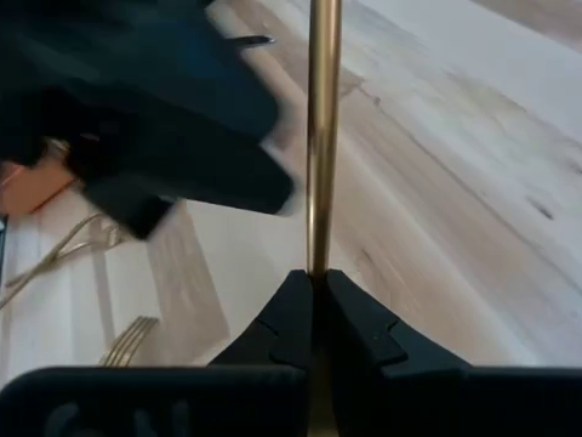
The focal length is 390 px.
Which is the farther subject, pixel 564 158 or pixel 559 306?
pixel 564 158

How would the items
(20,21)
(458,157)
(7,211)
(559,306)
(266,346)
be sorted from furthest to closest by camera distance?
(7,211), (458,157), (559,306), (20,21), (266,346)

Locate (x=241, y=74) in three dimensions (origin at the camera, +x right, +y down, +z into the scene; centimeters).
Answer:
(-1.1, -3.2, 8.8)

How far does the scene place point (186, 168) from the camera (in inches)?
4.60

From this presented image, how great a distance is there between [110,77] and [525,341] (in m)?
0.19

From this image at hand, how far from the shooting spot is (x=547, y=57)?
0.774 ft

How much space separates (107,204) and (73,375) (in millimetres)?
118

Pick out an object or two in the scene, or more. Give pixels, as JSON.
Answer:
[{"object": "slim gold utensil", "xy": [321, 134]}]

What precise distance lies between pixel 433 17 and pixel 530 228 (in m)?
0.19

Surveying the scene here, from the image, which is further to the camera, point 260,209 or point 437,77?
point 437,77

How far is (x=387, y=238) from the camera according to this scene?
22.8cm

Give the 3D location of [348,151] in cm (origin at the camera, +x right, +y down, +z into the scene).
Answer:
(3.9, -4.6, 27.2)

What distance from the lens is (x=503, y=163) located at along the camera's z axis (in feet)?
0.71

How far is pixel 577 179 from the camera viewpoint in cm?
19.5

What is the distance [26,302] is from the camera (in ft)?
1.20

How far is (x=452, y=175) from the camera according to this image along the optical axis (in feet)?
0.75

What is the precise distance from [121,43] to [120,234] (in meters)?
0.29

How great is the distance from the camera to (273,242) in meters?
0.27
